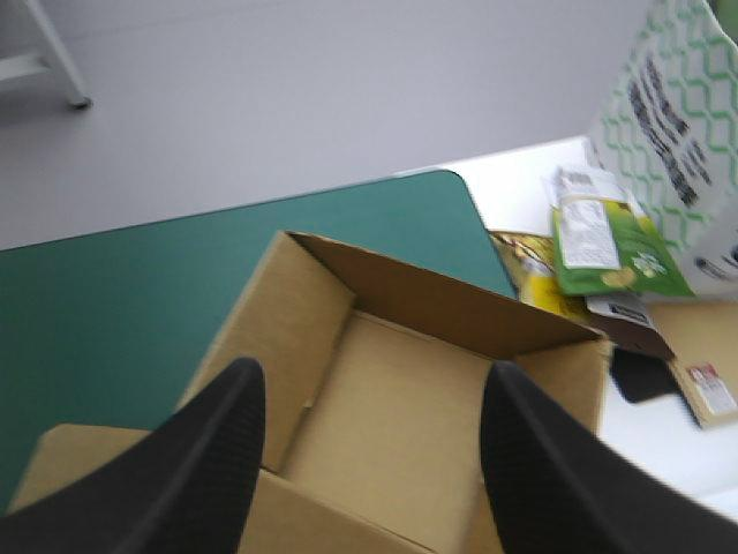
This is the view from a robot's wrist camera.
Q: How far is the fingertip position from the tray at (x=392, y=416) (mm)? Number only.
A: 427
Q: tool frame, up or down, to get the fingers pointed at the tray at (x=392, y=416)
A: down
